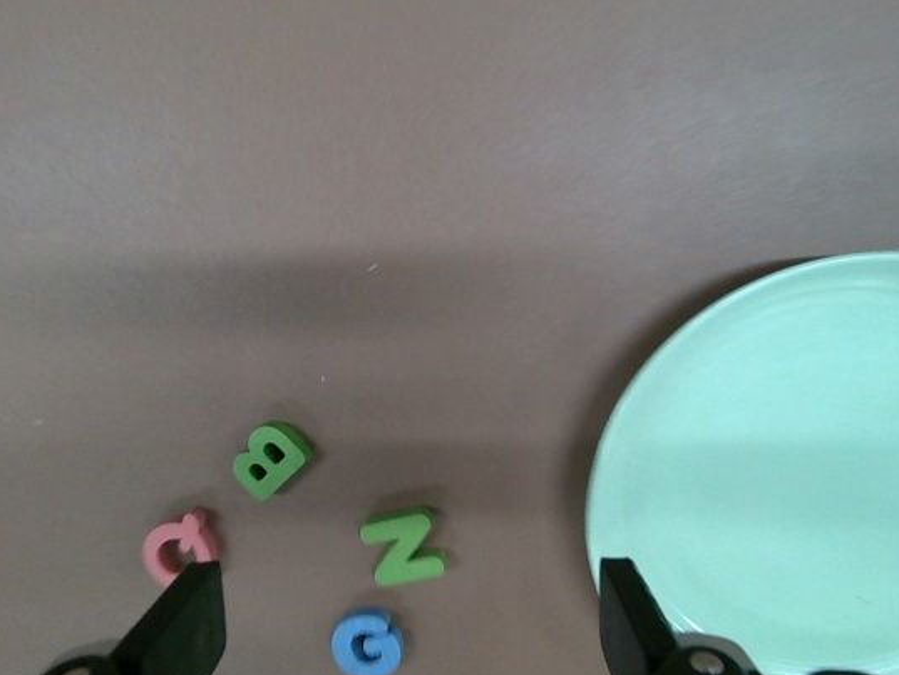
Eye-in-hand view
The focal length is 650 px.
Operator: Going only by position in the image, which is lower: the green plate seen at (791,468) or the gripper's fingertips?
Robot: The gripper's fingertips.
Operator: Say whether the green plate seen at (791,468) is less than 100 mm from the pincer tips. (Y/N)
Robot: N.
